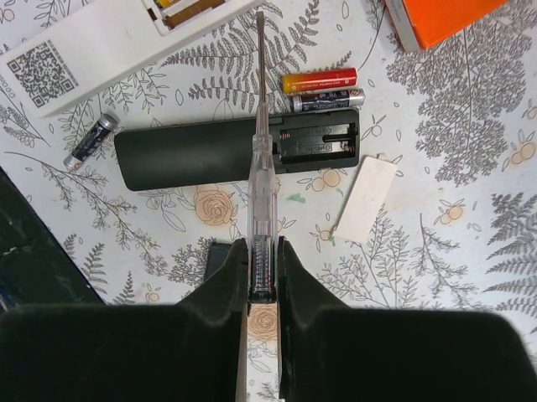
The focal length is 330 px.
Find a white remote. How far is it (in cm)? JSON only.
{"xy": [101, 43], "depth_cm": 17.0}
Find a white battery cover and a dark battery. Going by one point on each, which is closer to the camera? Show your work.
White battery cover: pixel (365, 199), depth ≈ 22.4 cm
Dark battery: pixel (329, 100), depth ≈ 19.4 cm
Comparison: 19.4 < 22.4
Closer to the camera: dark battery
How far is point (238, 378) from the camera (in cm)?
6.4
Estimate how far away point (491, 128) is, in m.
0.211
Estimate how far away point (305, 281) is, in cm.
9.5
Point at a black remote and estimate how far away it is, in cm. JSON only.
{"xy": [210, 151], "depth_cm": 20.1}
